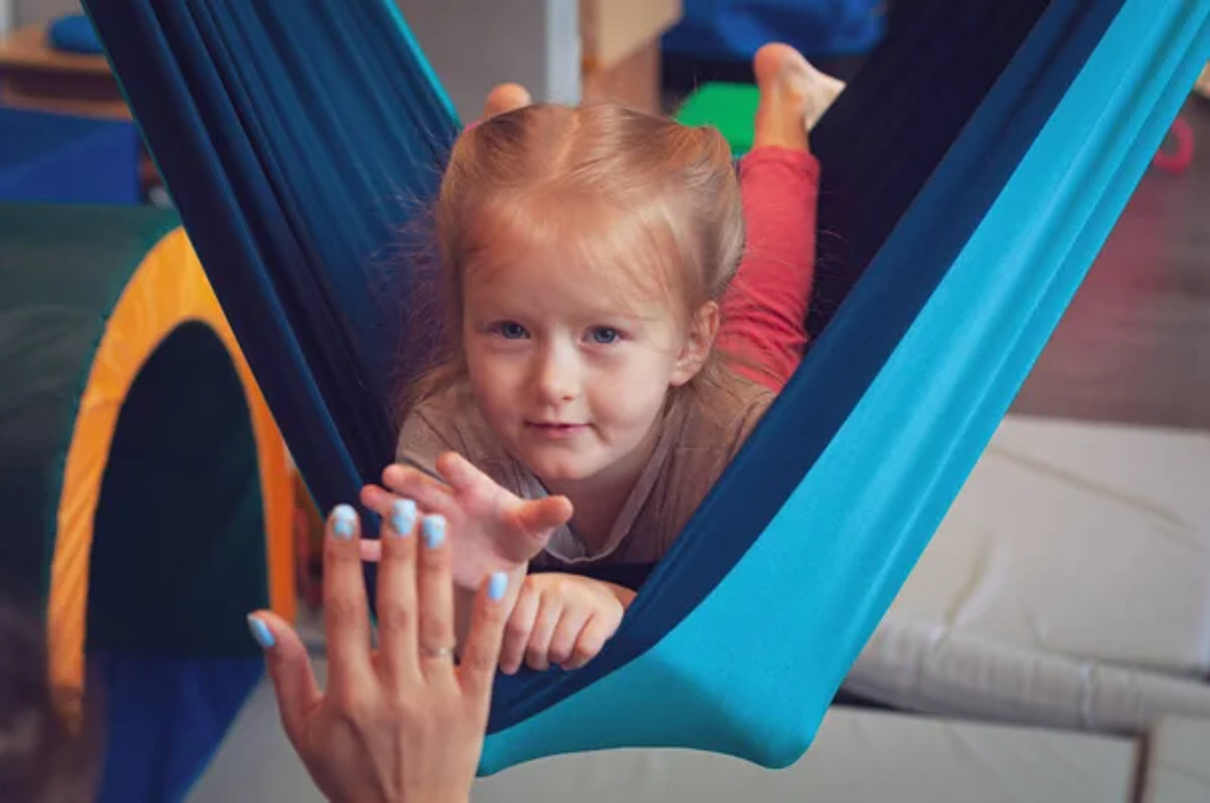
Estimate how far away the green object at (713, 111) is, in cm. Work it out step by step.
Opposite edges: (674, 116), (755, 116)
True size ≈ 18.9 cm
Apparent size = 755 - 674 = 81 px
Focal length ≈ 1500 px
Distance from the camera = focal length × true size / apparent size = 1500 × 18.9 / 81 = 350.0 cm
